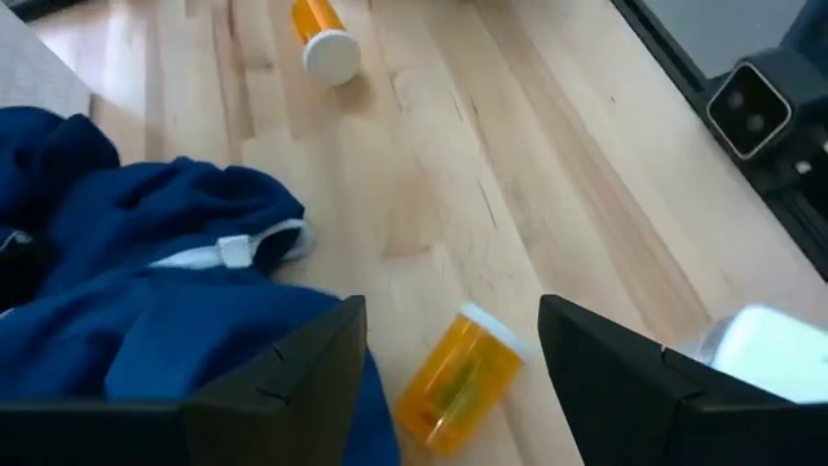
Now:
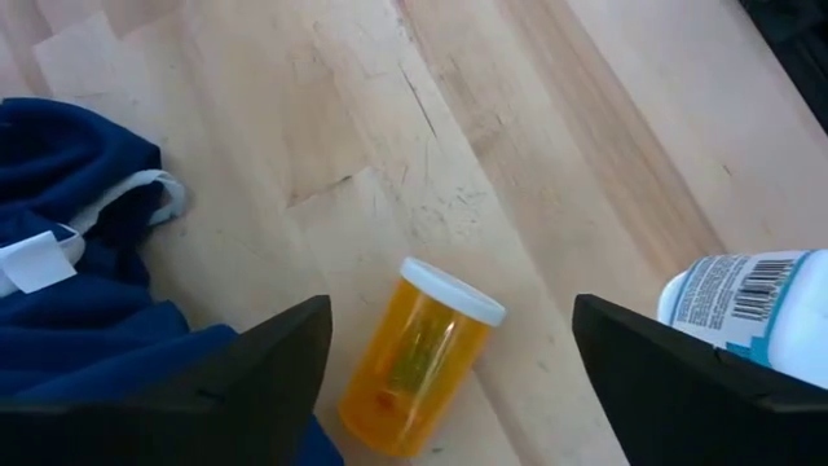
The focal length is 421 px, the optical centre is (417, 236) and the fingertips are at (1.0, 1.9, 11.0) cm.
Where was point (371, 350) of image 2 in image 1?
[422, 373]
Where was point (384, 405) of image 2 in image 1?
[427, 420]
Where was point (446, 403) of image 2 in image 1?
[476, 426]
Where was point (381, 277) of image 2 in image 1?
[439, 323]
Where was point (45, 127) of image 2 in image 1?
[247, 183]
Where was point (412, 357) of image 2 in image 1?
[452, 381]
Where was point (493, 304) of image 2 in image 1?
[524, 347]
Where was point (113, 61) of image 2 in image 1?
[286, 154]
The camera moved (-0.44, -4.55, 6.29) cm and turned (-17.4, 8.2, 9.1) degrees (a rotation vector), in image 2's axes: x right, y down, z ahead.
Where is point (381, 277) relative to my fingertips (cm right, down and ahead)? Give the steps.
In image 1: (439, 323)
Lens distortion: small
Without the rotation = (439, 323) rotated by (17.4, -8.2, -9.1) degrees = (382, 194)
Shift in y = 194 - 277 = -83 px
Pixels from centre = 194 - 236 = -42 px
Depth = (focal length × move down - pixels from centre × move ahead) / shift = (421 × (-4.55) - (-42) × 6.29) / (-83) = (-1915.55 - (-264.18)) / (-83) = -1651.37 / (-83) = 19.9 cm
Right of the camera = (x - centre x) × depth / focal length = (381 - 417) × 19.9 / 421 = -1.7 cm
Down from the camera = (y - centre y) × depth / focal length = (277 - 236) × 19.9 / 421 = 1.9 cm
Offset = (right, down, depth) - fingertips = (-1.7, 1.9, 19.9) - (1.0, 1.9, 11.0) = (-2.7, 0.0, 8.9) cm
Between the fingers? no
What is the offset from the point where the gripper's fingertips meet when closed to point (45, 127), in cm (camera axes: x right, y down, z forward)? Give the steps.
In image 1: (247, 183)
Lens distortion: small
Without the rotation = (247, 183) rotated by (17.4, -8.2, -9.1) degrees = (135, 73)
Shift in x = 135 - 45 = 90 px
Pixels from centre = 135 - 417 = -282 px
Depth = (focal length × move right - pixels from centre × move ahead) / shift = (421 × (-0.44) - (-282) × 6.29) / 90 = (-185.24 - (-1773.78)) / 90 = 1588.54 / 90 = 17.7 cm
Right of the camera ≈ -15.9 cm
Down from the camera ≈ -4.6 cm
Offset = (right, down, depth) - fingertips = (-15.9, -4.6, 17.7) - (1.0, 1.9, 11.0) = (-16.9, -6.5, 6.7) cm
Between the fingers? no
